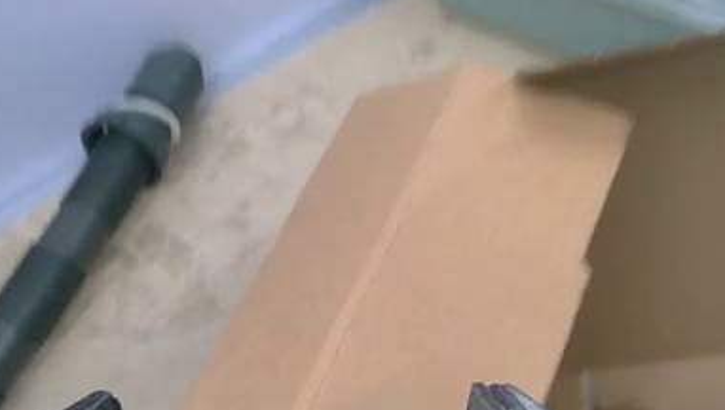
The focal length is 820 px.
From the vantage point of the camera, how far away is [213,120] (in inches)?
26.64

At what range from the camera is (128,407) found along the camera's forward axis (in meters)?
0.540

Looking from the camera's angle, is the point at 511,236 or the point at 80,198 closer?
the point at 511,236

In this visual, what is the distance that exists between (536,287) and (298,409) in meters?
0.085

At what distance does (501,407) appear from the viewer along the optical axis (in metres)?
0.141

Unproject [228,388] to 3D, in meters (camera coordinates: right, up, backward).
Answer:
(-0.044, -0.060, -0.264)

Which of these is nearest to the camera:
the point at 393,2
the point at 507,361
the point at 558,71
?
the point at 507,361

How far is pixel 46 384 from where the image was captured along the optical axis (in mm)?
555

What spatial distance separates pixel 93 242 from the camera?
584mm

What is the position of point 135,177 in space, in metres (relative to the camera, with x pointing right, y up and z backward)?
(-0.170, 0.020, -0.611)

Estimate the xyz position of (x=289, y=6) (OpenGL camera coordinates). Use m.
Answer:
(-0.064, 0.171, -0.723)

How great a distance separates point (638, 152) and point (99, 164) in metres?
0.402

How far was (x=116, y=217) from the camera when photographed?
0.603 meters

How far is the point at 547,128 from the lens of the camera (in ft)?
0.958

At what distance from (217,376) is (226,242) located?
1.113ft

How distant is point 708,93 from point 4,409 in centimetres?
48.0

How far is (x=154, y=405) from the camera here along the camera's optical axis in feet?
1.769

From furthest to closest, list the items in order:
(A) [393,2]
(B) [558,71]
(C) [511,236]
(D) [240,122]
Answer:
(A) [393,2] → (D) [240,122] → (B) [558,71] → (C) [511,236]

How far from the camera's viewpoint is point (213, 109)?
0.682 metres

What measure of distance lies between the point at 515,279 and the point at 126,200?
415 millimetres

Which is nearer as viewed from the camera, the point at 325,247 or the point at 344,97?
the point at 325,247

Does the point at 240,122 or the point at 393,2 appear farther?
the point at 393,2

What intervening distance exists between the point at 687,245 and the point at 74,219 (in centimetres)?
40.5
